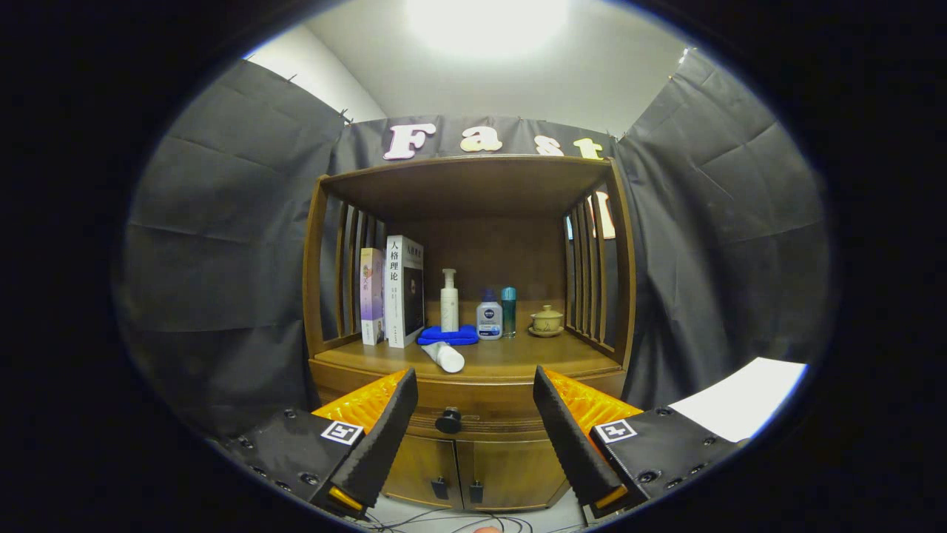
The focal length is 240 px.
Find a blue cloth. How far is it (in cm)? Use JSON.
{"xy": [462, 337], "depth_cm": 52.1}
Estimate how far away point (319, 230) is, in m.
0.380
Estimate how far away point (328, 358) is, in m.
0.354
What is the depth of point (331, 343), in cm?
40.9
